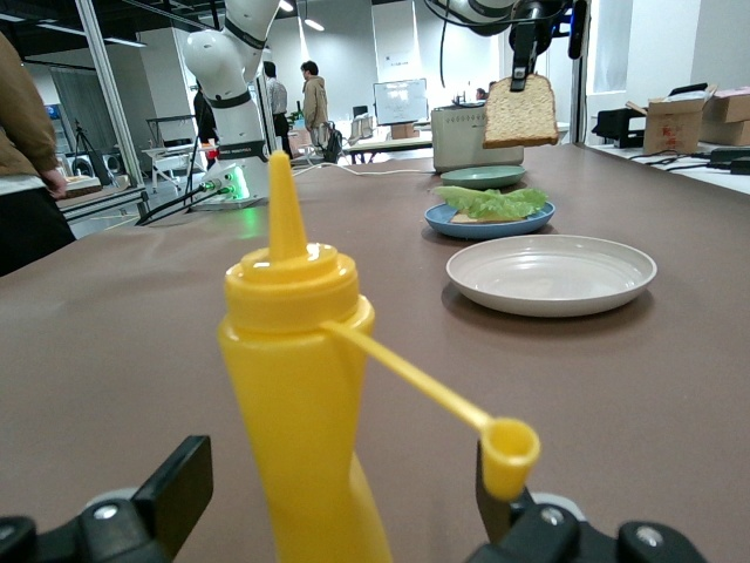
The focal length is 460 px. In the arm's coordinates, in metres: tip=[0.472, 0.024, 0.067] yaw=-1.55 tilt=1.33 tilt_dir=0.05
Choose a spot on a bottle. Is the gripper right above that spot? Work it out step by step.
Bottle: at (298, 375)
Spot straight below the gripper: (352, 469)
Gap right in the image: about -0.007 m
Gap up in the image: about -0.022 m (as if seen from straight overhead; perspective puts the point's pixel above the landing spot)
Image right, in the arm's axes = (cos(yaw), sin(yaw)) = (cos(-1.55), sin(-1.55)) = (0.021, -1.000)
Image up, in the arm's axes = (-sin(yaw), cos(yaw)) = (1.000, 0.021)
Move = gap right * image right + gap up * image up = -0.007 * (0.021, -1.000) + (-0.022) * (1.000, 0.021) = (-0.022, 0.007) m
Target = tip + move = (0.472, 0.024) + (-0.022, 0.007) = (0.450, 0.031) m
Distance to move = sqrt((-0.022)^2 + 0.007^2) = 0.023 m
Lined up (within 0.02 m)? 0.023 >= 0.02, so no
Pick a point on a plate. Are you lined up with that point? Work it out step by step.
Plate: at (532, 275)
Spot straight below the gripper: (352, 469)
Gap right in the image: about 0.174 m
Gap up in the image: about 0.322 m
Image right, in the arm's axes = (cos(yaw), sin(yaw)) = (cos(-1.55), sin(-1.55)) = (0.021, -1.000)
Image up, in the arm's axes = (-sin(yaw), cos(yaw)) = (1.000, 0.021)
Move = gap right * image right + gap up * image up = 0.174 * (0.021, -1.000) + 0.322 * (1.000, 0.021) = (0.326, -0.167) m
Target = tip + move = (0.472, 0.024) + (0.326, -0.167) = (0.798, -0.143) m
Distance to move = sqrt(0.326^2 + (-0.167)^2) = 0.366 m
Lined up (within 0.02 m)? 0.366 >= 0.02, so no
